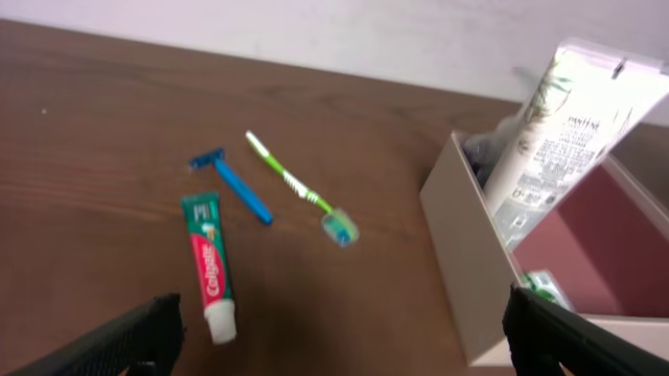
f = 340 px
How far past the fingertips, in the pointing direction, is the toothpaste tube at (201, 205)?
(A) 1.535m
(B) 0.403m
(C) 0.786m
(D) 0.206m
(D) 0.206m
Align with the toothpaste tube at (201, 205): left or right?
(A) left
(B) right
(A) left
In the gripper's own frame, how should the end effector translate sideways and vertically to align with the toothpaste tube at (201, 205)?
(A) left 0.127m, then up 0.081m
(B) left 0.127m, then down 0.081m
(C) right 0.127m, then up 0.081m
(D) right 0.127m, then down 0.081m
(B) left 0.127m, then down 0.081m
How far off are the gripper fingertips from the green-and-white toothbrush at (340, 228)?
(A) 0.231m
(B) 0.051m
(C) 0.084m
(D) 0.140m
(A) 0.231m
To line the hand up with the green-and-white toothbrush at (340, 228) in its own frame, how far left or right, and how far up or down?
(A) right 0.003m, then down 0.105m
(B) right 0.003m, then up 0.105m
(A) right 0.003m, then down 0.105m
